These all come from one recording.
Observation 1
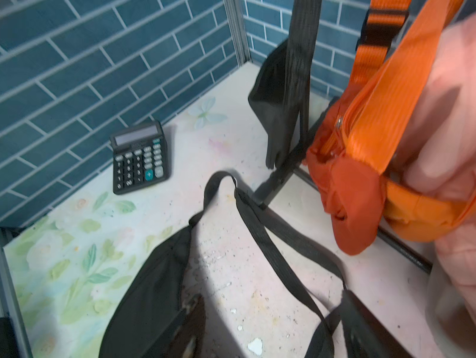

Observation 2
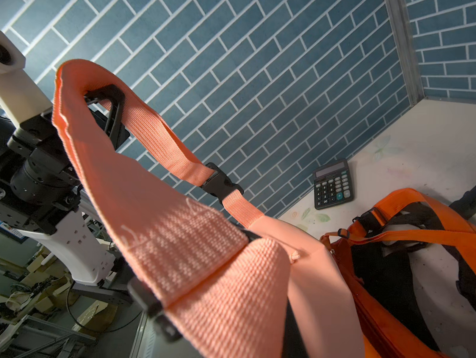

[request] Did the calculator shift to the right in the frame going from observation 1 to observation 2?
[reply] yes
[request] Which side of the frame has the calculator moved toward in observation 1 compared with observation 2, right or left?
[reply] left
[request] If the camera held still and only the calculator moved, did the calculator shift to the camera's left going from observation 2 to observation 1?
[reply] yes
